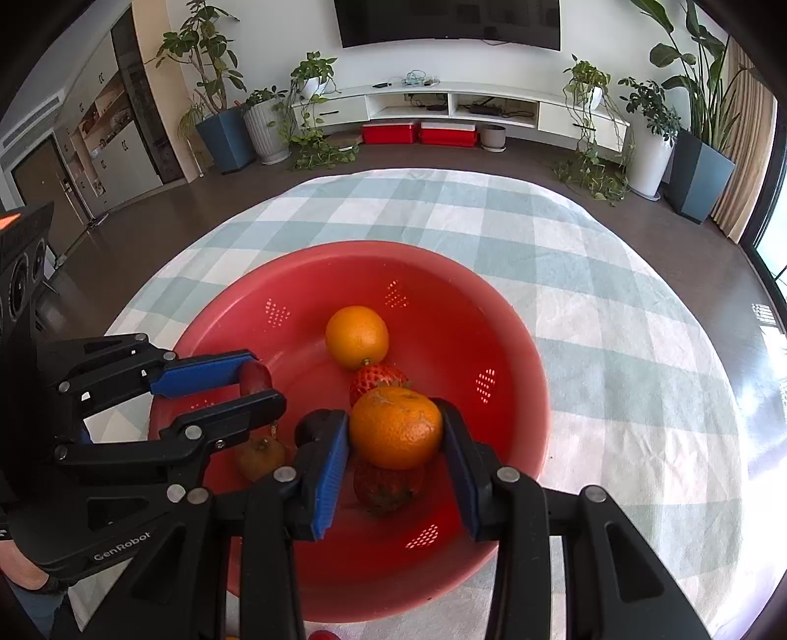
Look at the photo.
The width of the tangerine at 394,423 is 36 mm.
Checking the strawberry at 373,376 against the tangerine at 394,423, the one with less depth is the tangerine.
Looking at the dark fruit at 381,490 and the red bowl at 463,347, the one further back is the red bowl.
